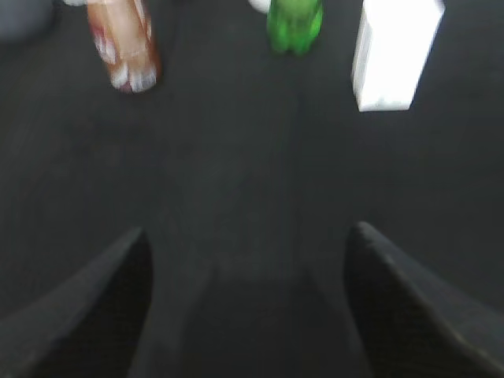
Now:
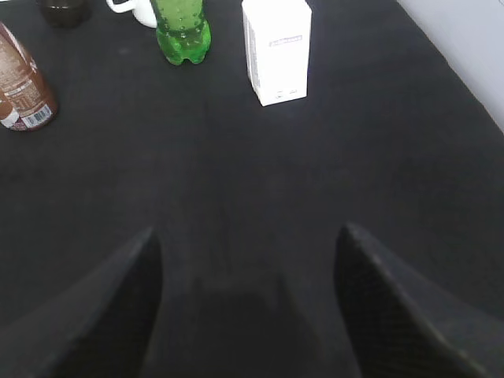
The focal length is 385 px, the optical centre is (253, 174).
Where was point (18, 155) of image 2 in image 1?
[120, 115]
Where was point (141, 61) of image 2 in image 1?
[246, 43]
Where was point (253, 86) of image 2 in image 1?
[355, 88]
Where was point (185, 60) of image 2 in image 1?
[288, 49]
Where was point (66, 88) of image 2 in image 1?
[173, 59]
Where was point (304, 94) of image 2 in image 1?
[407, 107]
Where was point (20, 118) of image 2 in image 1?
[129, 82]
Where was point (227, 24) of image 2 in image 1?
[338, 18]
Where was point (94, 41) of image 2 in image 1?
[205, 16]
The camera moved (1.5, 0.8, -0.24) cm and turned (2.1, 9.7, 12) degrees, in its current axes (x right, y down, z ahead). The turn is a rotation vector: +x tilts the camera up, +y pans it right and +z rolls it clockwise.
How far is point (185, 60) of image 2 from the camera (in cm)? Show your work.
Match in image 1: (288, 49)
Lens distortion: small
With the camera's turn undone = (288, 49) rotated by (-2.1, -9.7, -12) degrees = (198, 66)
Disparity in x = 198 − 185 = 13 px
Pixels from centre = 198 − 253 = -55 px
Depth = (focal length × move right − pixels from centre × move ahead) ÷ disparity = (385 × 1.5 − (-55) × (-0.24)) ÷ 13 = (577.5 − 13.2) ÷ 13 = 564.3 ÷ 13 = 43.4 cm
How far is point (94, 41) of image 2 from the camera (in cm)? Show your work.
Match in image 1: (205, 16)
Lens distortion: small
With the camera's turn undone = (205, 16) rotated by (-2.1, -9.7, -12) degrees = (106, 46)
Disparity in x = 106 − 94 = 12 px
Pixels from centre = 106 − 253 = -147 px
Depth = (focal length × move right − pixels from centre × move ahead) ÷ disparity = (385 × 1.5 − (-147) × (-0.24)) ÷ 12 = (577.5 − 35.28) ÷ 12 = 542.22 ÷ 12 = 45.2 cm
